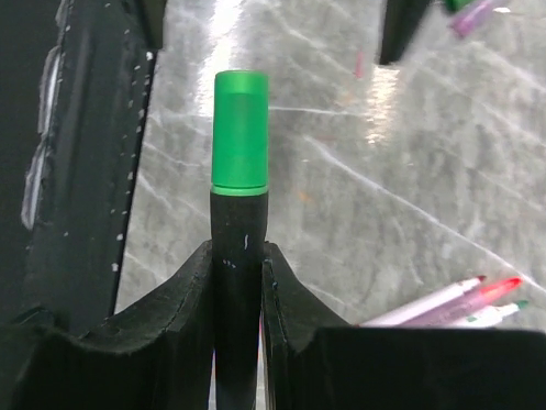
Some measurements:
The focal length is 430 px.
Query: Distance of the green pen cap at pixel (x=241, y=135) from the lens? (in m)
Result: 0.113 metres
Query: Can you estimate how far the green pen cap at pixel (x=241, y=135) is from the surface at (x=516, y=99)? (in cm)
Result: 22.9 centimetres
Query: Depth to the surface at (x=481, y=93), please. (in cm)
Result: 27.1 centimetres
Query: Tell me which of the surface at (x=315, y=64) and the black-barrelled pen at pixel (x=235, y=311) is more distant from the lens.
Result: the surface at (x=315, y=64)
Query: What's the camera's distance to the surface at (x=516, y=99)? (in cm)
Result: 27.0 centimetres
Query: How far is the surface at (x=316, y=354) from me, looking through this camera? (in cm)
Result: 3.4 centimetres
